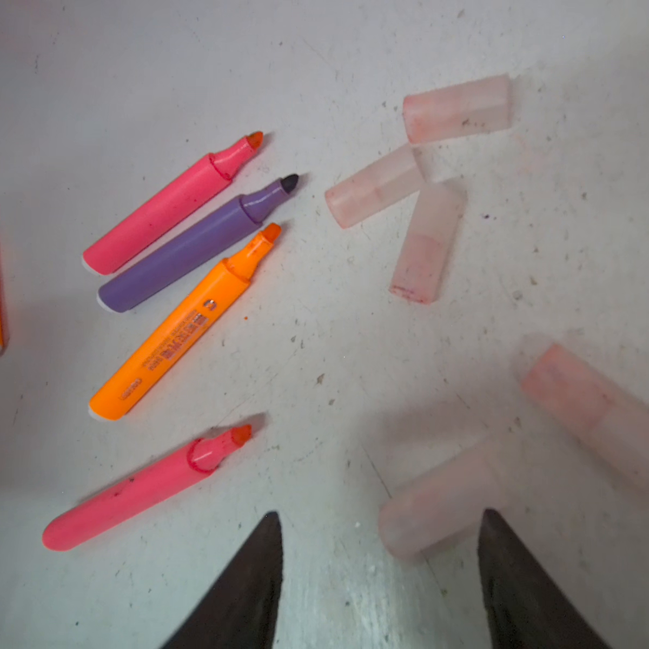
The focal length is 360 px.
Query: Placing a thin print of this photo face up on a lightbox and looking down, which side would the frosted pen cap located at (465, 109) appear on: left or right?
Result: right
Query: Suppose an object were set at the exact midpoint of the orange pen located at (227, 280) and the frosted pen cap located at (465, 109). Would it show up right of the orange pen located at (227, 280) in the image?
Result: yes
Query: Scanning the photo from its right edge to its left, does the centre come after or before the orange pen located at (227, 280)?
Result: before
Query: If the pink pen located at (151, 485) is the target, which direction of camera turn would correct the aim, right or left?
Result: left
